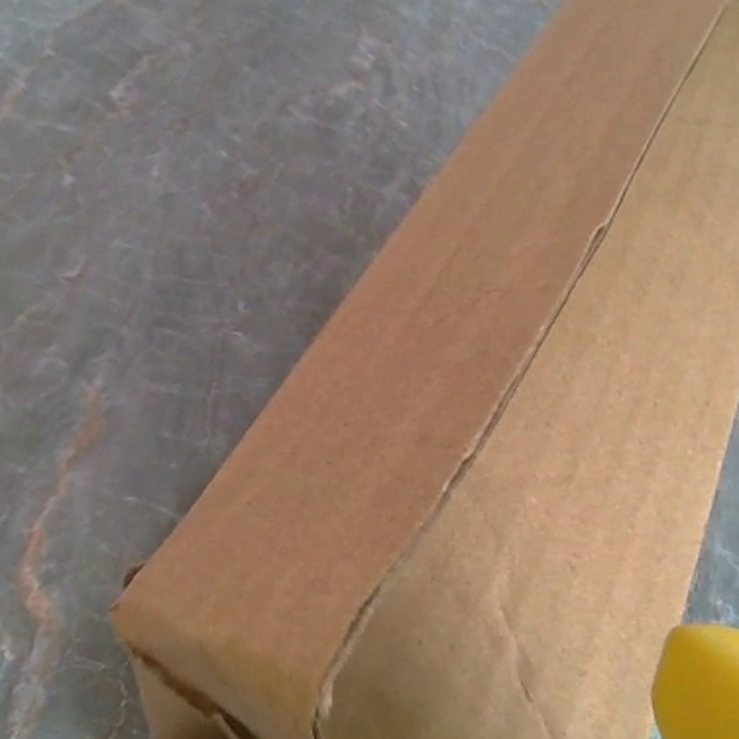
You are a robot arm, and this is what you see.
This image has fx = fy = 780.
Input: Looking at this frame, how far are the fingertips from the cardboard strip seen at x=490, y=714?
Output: About 0.053 m straight-line.
